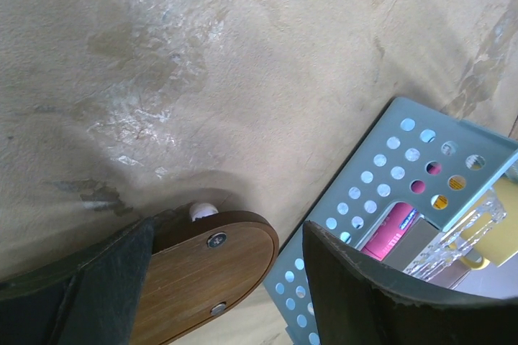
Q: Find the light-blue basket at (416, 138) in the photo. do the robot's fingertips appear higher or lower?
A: lower
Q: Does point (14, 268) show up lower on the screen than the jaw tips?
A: yes
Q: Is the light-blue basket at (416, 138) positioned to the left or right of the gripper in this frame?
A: right
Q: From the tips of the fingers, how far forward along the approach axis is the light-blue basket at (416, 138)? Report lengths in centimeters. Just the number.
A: 7.2
